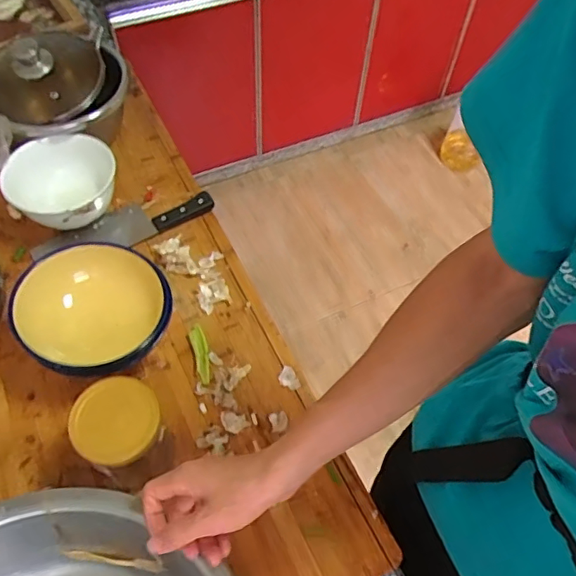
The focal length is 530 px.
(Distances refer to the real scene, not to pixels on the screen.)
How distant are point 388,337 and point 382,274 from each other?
1.248 m

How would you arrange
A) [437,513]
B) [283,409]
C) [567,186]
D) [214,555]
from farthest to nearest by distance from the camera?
[283,409] > [437,513] > [214,555] > [567,186]

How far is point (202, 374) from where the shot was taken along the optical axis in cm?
66.5

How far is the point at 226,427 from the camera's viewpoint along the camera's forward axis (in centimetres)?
63.0

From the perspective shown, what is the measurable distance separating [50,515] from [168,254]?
1.208ft

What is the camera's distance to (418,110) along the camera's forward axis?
1.943m

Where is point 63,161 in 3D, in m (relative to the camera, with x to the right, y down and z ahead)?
(-0.326, -0.184, 0.779)

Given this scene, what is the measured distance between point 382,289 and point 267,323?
3.061ft

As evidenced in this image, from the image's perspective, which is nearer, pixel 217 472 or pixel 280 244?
pixel 217 472

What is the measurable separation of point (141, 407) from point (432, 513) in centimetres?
31.0

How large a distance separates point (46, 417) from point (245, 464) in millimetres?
322

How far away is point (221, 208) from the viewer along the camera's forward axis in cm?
177.6

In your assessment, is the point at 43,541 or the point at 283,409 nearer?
the point at 43,541

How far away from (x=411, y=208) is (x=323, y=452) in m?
1.442

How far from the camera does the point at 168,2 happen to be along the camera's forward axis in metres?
1.262

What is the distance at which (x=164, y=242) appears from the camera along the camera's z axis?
0.767 metres

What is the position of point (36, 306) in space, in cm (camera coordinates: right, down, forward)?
(-29.5, 2.2, 62.2)

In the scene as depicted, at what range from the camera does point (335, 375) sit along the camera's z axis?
1.594 meters

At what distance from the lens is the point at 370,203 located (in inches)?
70.66

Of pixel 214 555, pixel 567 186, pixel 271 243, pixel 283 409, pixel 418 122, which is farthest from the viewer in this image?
pixel 418 122

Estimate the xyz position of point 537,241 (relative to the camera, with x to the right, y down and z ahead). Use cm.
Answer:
(15.7, -2.9, 33.0)

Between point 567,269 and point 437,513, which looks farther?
point 437,513

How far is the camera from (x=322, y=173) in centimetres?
183.1
